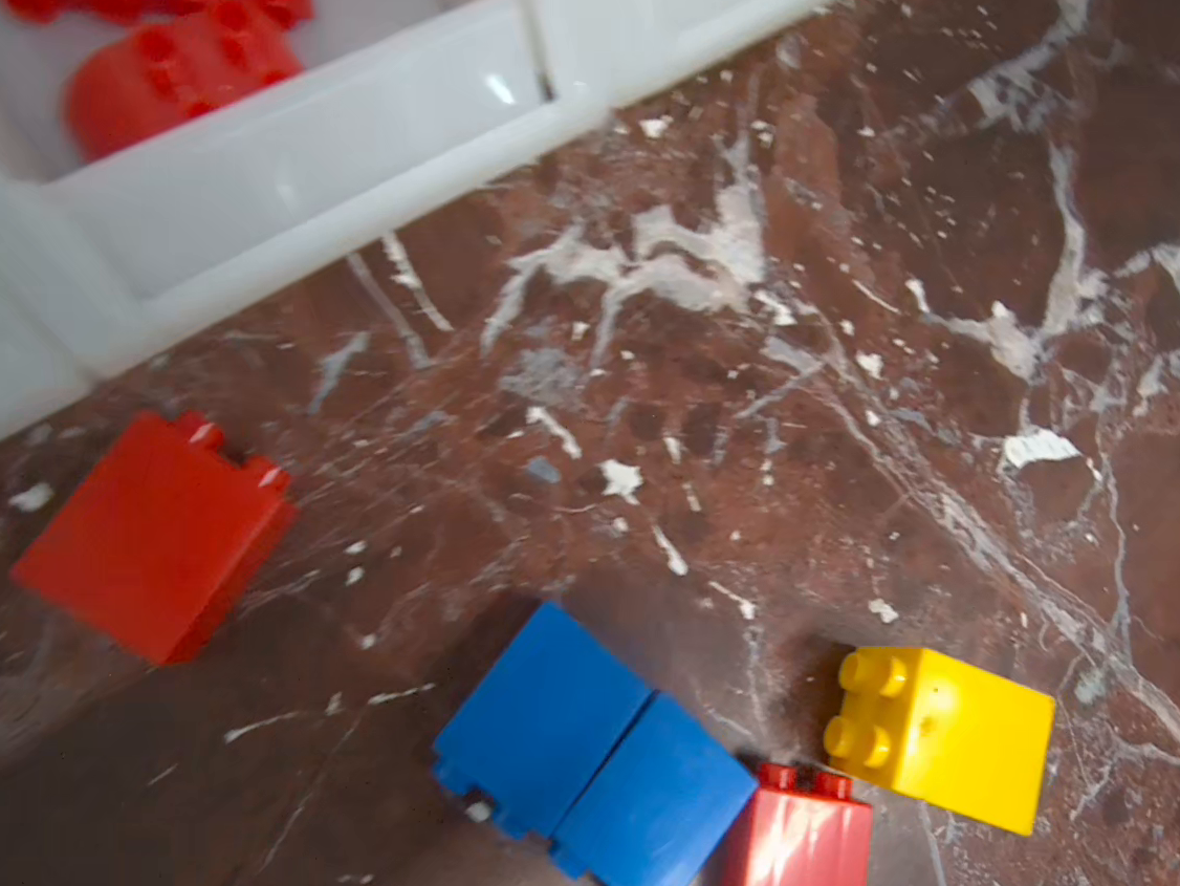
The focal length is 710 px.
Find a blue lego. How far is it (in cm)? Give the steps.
Position in the image: (660, 805)
Endpoints: (597, 774), (708, 856)
Span in pixels = sqrt((708 - 597)^2 + (856 - 774)^2) = 138 px
Physical span ≈ 3.2 cm
Distance = focal length * physical span / span in pixels = 710 * 3.2 / 138 = 16.5 cm
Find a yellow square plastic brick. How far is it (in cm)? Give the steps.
Position in the image: (940, 732)
Endpoints: (920, 798), (965, 664)
Span in pixels = sqrt((965 - 920)^2 + (798 - 664)^2) = 141 px
Physical span ≈ 3.1 cm
Distance = focal length * physical span / span in pixels = 710 * 3.1 / 141 = 15.6 cm
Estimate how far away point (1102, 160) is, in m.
0.24
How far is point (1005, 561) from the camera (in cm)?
21.3
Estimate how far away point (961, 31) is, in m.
0.23
